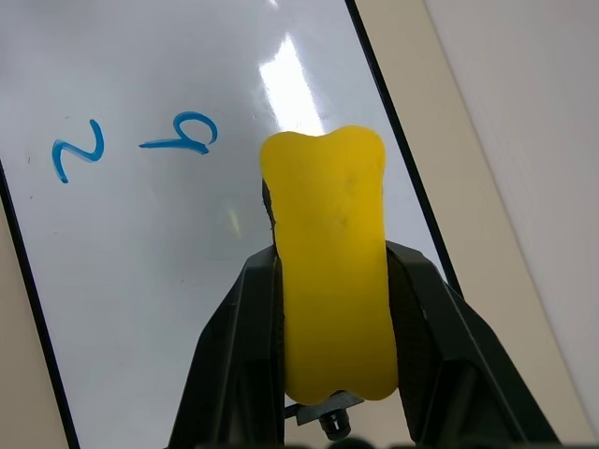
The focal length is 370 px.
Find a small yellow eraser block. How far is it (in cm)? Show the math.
Position in the image: (323, 180)
Opposite edges: (321, 137), (338, 389)
Size in the image = √((338 - 321)² + (389 - 137)²) = 253 px
True size ≈ 5.7 cm
Distance from the camera = focal length · true size / size in the image = 370 · 5.7 / 253 = 8.3 cm
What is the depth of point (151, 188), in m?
0.19
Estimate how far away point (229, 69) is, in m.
0.19
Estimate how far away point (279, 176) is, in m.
0.09
